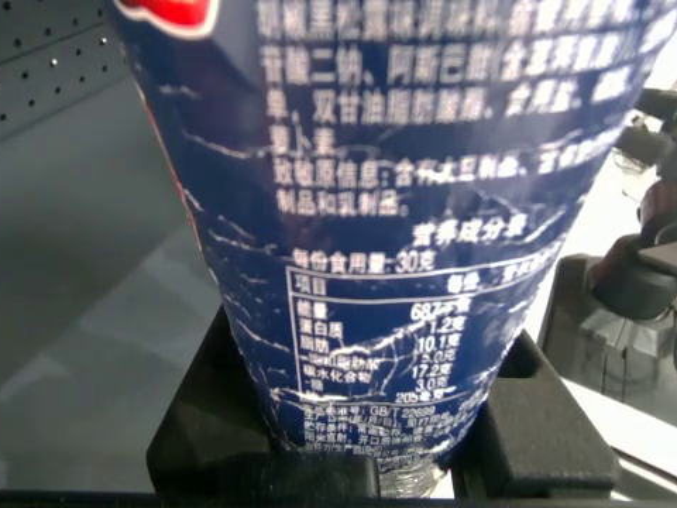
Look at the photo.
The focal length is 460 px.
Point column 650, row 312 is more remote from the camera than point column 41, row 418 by 9.3 inches.
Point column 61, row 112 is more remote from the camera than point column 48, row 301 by 4.1 inches.
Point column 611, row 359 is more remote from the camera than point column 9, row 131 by 4.2 inches.
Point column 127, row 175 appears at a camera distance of 13.9 inches.
